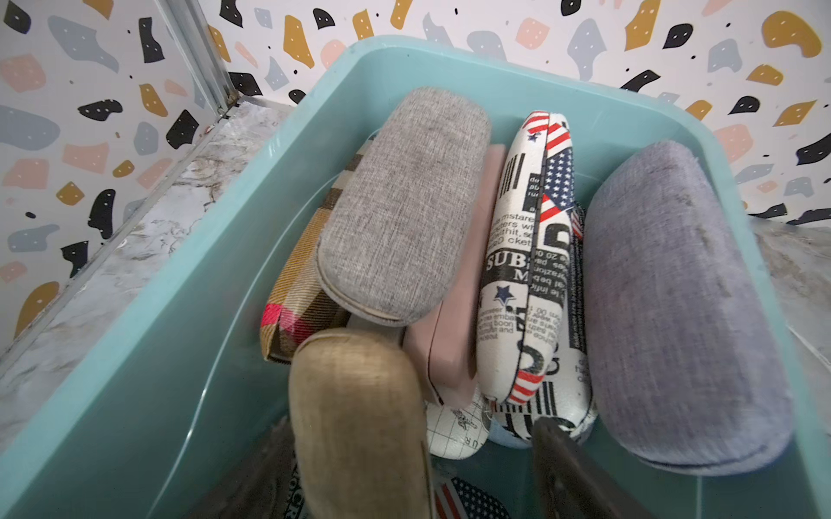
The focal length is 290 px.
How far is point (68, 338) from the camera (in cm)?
25.5
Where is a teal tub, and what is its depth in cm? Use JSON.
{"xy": [180, 360], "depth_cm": 10.9}
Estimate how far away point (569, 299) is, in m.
0.162
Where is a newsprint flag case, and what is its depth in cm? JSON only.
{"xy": [526, 270], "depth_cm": 12.9}
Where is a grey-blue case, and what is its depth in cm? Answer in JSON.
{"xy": [675, 305], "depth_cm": 11.1}
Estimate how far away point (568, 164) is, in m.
0.150
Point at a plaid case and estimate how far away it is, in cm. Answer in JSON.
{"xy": [297, 288], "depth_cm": 13.8}
